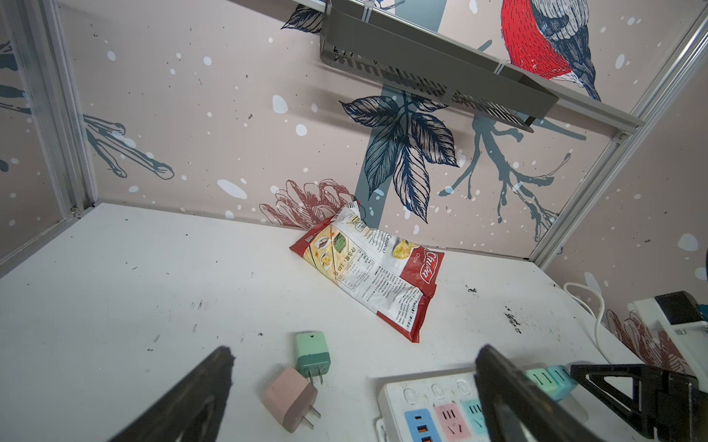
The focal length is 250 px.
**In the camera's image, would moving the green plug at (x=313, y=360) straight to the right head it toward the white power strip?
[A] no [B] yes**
B

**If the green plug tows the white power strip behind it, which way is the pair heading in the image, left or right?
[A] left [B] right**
A

